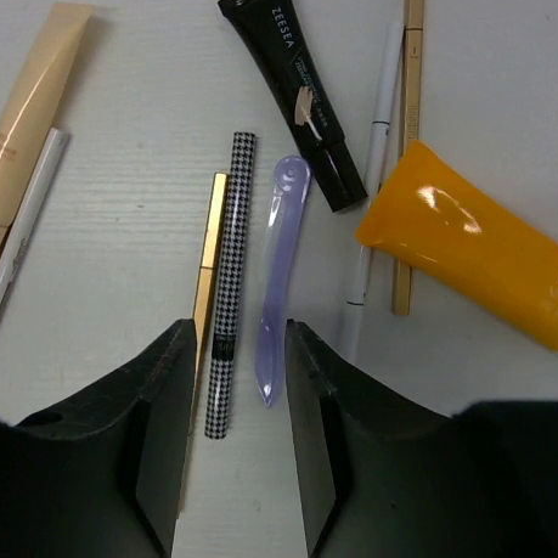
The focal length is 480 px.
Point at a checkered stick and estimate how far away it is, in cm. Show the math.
Location: (244, 144)
Edges: (214, 438), (244, 132)
Apparent size = √((244 − 214)² + (438 − 132)²) = 307 px
Actual size ≈ 12.9 cm
Depth = focal length × actual size ÷ apparent size = 480 × 12.9 ÷ 307 = 20.2 cm
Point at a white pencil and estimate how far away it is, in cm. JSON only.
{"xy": [55, 144], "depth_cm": 20.1}
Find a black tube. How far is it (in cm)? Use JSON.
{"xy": [260, 10], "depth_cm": 18.1}
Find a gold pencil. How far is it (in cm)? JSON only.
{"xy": [401, 269], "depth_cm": 19.1}
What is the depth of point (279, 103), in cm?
18.5
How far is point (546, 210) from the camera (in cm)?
18.8
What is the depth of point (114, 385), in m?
0.09
